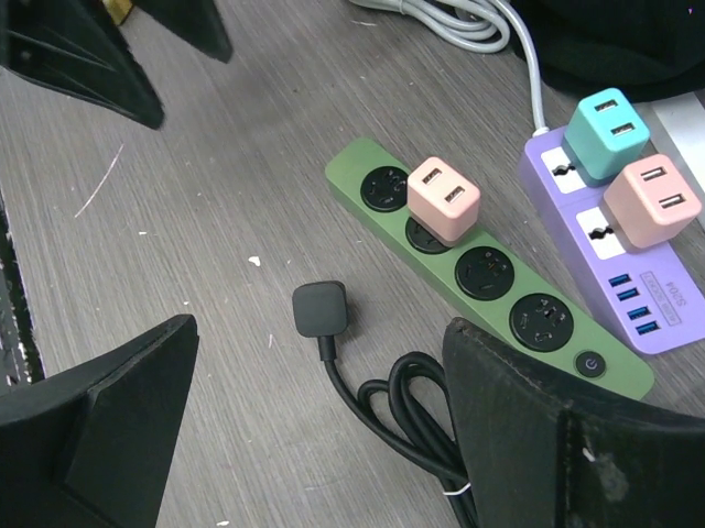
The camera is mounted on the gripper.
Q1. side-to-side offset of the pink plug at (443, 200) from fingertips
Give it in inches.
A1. right 2.8 inches

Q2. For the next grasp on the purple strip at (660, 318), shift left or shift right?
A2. right

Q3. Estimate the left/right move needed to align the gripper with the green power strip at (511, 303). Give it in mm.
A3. right 118 millimetres

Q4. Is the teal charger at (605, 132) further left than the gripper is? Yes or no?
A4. no

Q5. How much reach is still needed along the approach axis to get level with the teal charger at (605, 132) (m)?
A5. 0.150 metres

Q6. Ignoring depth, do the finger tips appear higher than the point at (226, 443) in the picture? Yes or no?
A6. yes

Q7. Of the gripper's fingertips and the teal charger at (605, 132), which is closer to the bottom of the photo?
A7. the gripper's fingertips

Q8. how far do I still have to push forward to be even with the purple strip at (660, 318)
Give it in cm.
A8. 7.1 centimetres

